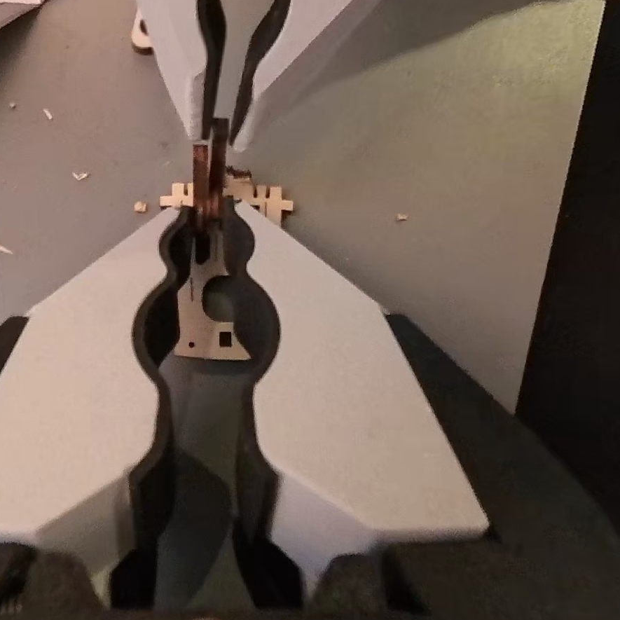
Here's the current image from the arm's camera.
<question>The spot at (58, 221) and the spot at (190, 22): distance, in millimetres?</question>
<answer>70 mm</answer>
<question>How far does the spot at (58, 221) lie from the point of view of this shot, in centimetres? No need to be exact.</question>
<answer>14 cm</answer>
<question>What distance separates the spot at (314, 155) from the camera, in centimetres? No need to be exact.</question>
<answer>17 cm</answer>
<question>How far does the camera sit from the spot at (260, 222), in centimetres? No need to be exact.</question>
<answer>12 cm</answer>
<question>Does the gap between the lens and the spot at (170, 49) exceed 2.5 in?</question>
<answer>yes</answer>
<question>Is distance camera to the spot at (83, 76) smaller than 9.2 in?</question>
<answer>yes</answer>
